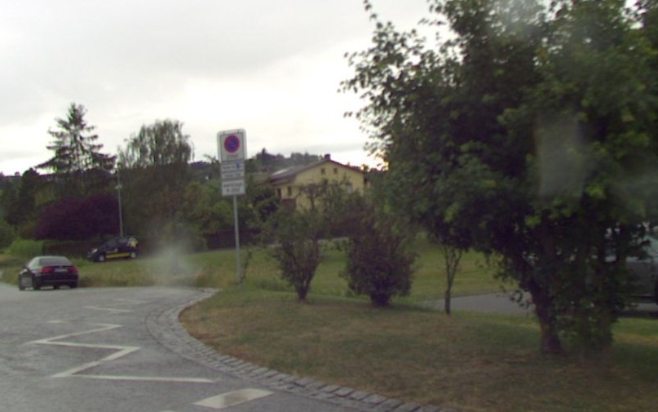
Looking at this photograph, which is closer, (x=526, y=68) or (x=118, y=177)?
(x=526, y=68)

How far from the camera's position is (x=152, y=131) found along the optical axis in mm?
74769

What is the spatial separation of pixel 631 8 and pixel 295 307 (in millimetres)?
7363

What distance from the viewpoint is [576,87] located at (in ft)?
20.2

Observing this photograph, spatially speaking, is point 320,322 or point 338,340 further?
point 320,322

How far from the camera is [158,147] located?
72.3 metres

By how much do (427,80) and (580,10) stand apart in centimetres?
129

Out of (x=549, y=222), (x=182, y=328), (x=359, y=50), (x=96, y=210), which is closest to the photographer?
(x=359, y=50)

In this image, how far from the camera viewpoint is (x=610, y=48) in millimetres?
5555

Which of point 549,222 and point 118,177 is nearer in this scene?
point 549,222

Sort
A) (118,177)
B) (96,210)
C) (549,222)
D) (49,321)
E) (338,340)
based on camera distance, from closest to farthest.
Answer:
(549,222)
(338,340)
(49,321)
(96,210)
(118,177)

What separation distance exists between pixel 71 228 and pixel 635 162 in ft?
213

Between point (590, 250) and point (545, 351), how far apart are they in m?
1.11

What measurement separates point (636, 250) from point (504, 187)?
1576 millimetres

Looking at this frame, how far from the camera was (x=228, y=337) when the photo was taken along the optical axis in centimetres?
996

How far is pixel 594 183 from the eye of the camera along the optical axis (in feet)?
19.5

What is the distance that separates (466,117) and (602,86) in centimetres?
109

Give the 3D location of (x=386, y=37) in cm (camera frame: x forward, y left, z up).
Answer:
(660, -44, 131)

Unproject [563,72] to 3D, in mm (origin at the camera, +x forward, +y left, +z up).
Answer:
(6608, -1828, 1019)

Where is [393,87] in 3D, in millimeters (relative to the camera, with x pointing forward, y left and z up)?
(7085, -541, 989)

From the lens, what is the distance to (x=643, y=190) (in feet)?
19.2

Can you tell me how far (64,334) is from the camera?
418 inches

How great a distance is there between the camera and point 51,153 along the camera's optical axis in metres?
74.1
